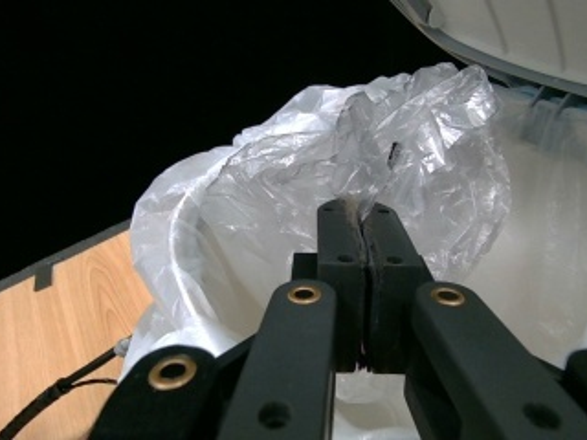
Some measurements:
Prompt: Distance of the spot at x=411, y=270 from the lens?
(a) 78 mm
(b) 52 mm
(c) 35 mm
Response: a

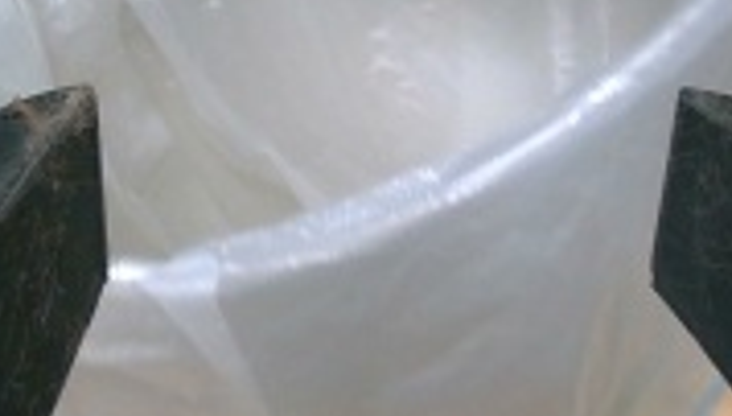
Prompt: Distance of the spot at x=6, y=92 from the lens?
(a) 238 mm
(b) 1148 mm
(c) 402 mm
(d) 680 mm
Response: a

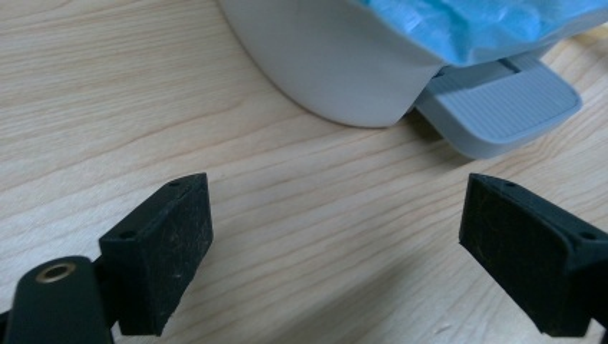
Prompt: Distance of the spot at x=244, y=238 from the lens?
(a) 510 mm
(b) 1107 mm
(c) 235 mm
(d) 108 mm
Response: d

